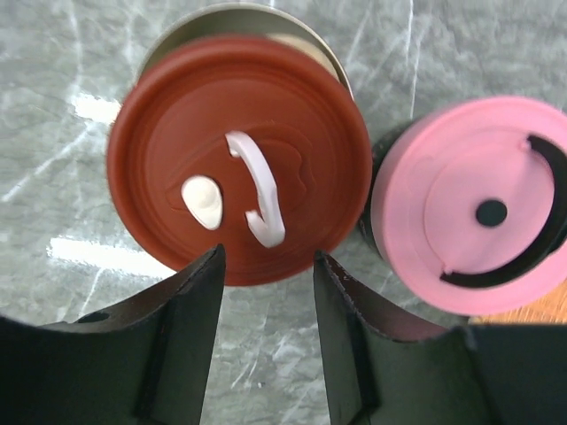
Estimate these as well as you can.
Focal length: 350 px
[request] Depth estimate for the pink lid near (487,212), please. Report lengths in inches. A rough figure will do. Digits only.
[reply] 7
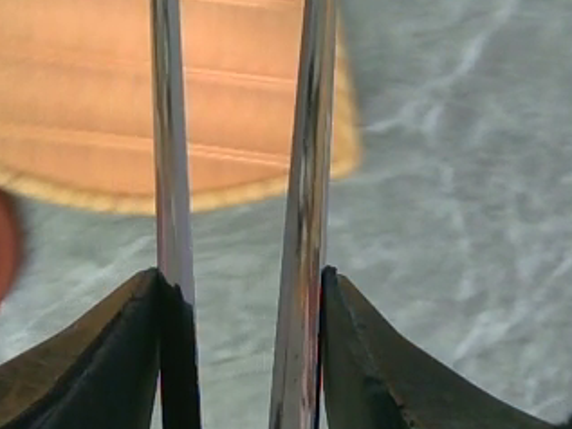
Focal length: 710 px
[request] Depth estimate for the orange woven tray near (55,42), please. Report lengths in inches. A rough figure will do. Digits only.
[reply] 14
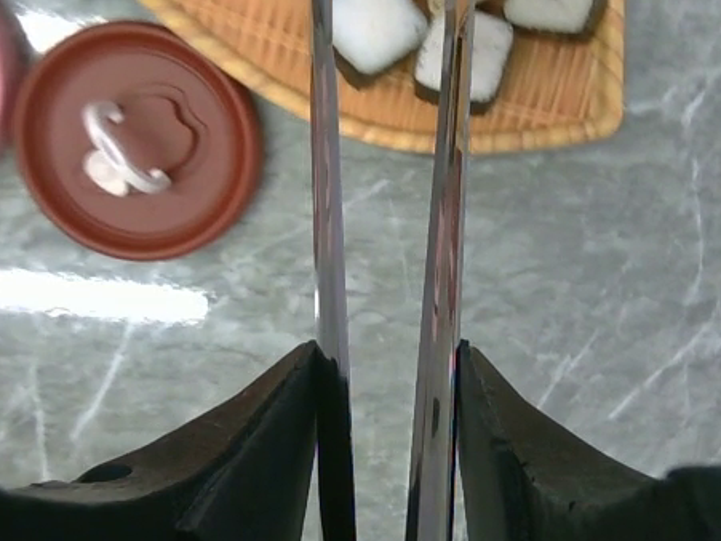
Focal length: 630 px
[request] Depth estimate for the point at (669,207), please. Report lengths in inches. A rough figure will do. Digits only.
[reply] 14
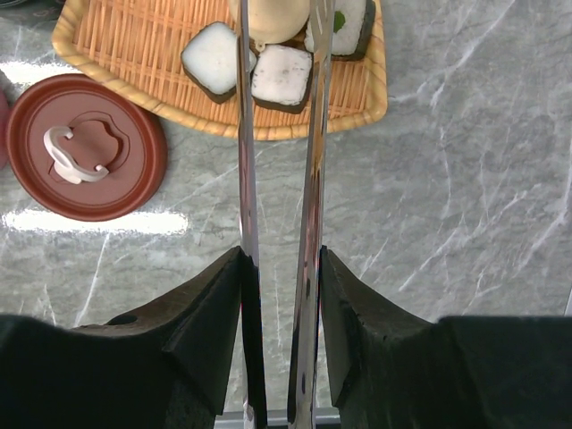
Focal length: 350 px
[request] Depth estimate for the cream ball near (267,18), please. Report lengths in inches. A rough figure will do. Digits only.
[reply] 9
